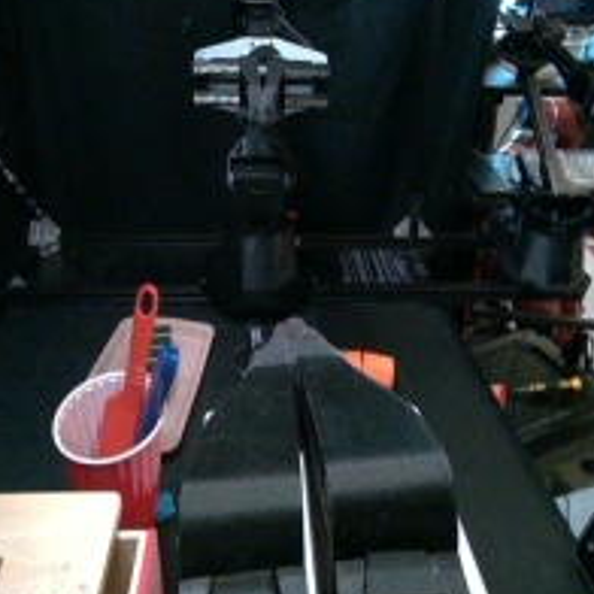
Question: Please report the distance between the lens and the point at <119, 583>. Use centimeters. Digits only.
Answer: 30.8

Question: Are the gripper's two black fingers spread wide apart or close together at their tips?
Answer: The tips of the two black fingers are close together.

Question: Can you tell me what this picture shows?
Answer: A black gripper points over a dark work surface with a cup of utensils, a tray and an orange object, while another robot arm stands in front of a black curtain.

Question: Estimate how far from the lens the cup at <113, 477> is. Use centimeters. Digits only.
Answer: 34.9

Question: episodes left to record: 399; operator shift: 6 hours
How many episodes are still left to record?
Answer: There are 399 episodes left to record.

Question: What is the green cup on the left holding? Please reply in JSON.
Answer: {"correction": "The cup on the left is red with a white rim, not green.", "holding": ["a red utensil", "a blue-handled brush-like item"]}

